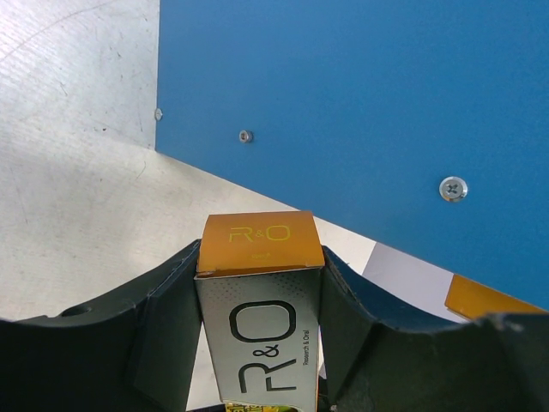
[request] For this image, is the spot at (156, 281) less than 4 centimeters away from the camera? Write 1 for yes and 0 for no.
[reply] 0
[request] dist the spot at (202, 298) to the spot at (374, 166)?
[reply] around 10.0 centimeters
[request] The spot at (98, 247) is how far from the camera?
[reply] around 31.8 centimeters
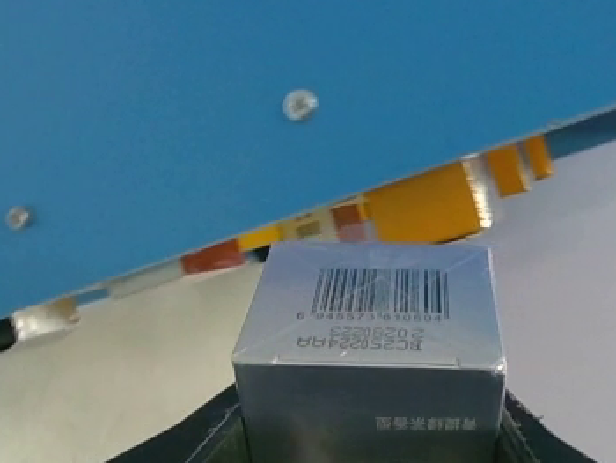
[request] For this image, is the spot at (599, 374) less than 51 centimeters away from the camera? Write 1 for yes and 0 for no.
[reply] 0
[request] dist the spot at (571, 101) to the spot at (472, 418)?
[reply] around 13.6 centimeters
[request] The spot at (571, 101) is how far from the camera?
[reply] around 21.1 centimeters
